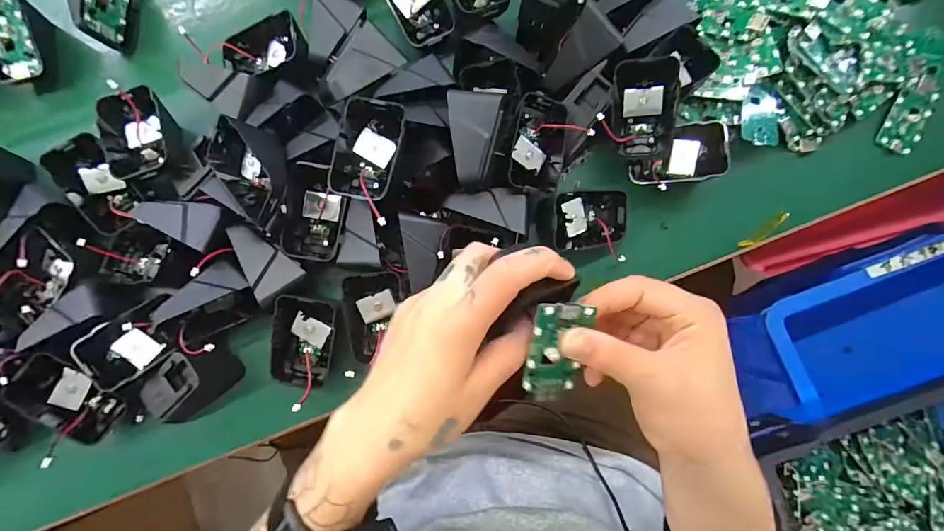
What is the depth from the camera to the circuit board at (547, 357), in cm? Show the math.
Edge pixels: (568, 302), (548, 401)
Actual size across the line of sight ~ 5.4 cm
Size in the image = sqrt((568 - 548)**2 + (401 - 302)**2) = 101 px
Focal length ~ 410 px
Depth = focal length * actual size / size in the image = 410 * 5.4 / 101 = 21.9 cm
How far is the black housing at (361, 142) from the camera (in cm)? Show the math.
Edge pixels: (379, 99), (354, 197)
Actual size across the line of sight ~ 7.1 cm
Size in the image = sqrt((379 - 354)**2 + (197 - 99)**2) = 101 px
Depth = focal length * actual size / size in the image = 410 * 7.1 / 101 = 28.8 cm
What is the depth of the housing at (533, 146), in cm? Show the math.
Edge pixels: (540, 92), (530, 188)
Actual size across the line of sight ~ 7.3 cm
Size in the image = sqrt((540 - 530)**2 + (188 - 92)**2) = 97 px
Depth = focal length * actual size / size in the image = 410 * 7.3 / 97 = 30.9 cm
